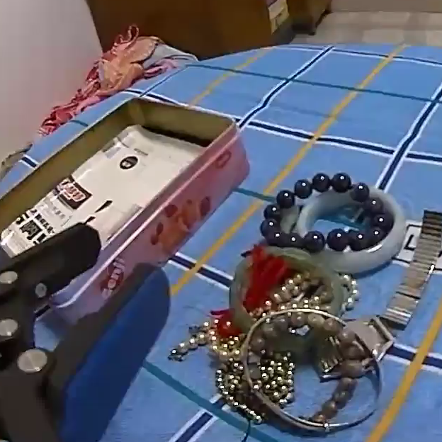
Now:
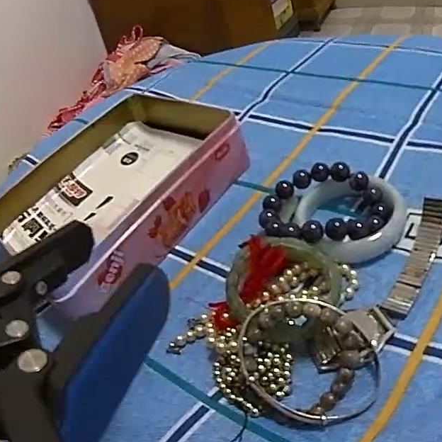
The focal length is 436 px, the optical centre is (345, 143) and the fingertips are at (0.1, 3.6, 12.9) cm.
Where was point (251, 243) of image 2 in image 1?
[254, 252]
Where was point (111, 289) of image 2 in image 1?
[112, 293]
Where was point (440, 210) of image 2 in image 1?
[439, 223]
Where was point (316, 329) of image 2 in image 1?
[318, 338]
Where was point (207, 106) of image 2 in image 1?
[206, 112]
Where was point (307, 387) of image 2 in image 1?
[309, 395]
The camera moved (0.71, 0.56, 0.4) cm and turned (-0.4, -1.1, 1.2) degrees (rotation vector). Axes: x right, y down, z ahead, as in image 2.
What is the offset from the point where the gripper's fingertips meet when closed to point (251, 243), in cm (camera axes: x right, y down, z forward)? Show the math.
Match in image 1: (254, 252)
Lens distortion: small
Corrected for the turn = (254, 252) rotated by (0.4, 1.1, -1.2) degrees = (265, 250)
Parallax in x = 265 − 251 = 14 px
Pixels from centre = 265 − 345 = -80 px
Depth = (focal length × move right − pixels from centre × move ahead) ÷ parallax = (436 × 0.71 − (-80) × 0.4) ÷ 14 = (309.56 − (-32)) ÷ 14 = 341.56 ÷ 14 = 24.4 cm
Right of the camera ≈ -5.5 cm
Down from the camera ≈ 5.8 cm
Offset = (right, down, depth) − fingertips = (-5.5, 5.8, 24.4) − (0.1, 3.6, 12.9) = (-5.6, 2.2, 11.5) cm
Between the fingers? no
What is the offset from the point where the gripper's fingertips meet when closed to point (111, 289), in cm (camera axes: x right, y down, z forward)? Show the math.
Match in image 1: (112, 293)
Lens distortion: too large to triangulate
Depth by eye ≈ 23.6 cm
Right of the camera ≈ -14.9 cm
Down from the camera ≈ 9.2 cm
Offset = (right, down, depth) − fingertips = (-14.9, 9.2, 23.6) − (0.1, 3.6, 12.9) = (-15.0, 5.6, 10.7) cm
Between the fingers? no
